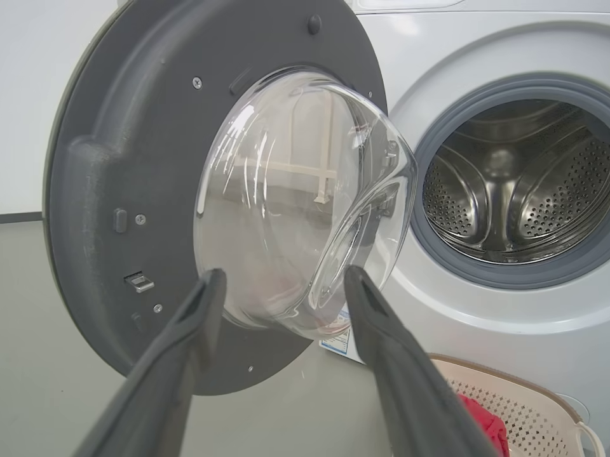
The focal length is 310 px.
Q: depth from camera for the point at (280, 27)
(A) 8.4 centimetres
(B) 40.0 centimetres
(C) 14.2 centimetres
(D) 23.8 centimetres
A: D
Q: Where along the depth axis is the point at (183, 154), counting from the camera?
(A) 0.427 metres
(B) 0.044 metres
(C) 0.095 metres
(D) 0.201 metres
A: D
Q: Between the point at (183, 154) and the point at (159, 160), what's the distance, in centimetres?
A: 1.7 centimetres
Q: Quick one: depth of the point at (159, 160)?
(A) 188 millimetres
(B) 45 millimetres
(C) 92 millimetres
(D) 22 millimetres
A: A
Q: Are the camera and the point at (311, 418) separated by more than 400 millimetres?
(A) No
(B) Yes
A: B
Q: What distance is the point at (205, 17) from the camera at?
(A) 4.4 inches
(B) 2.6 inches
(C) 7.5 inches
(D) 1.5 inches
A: C
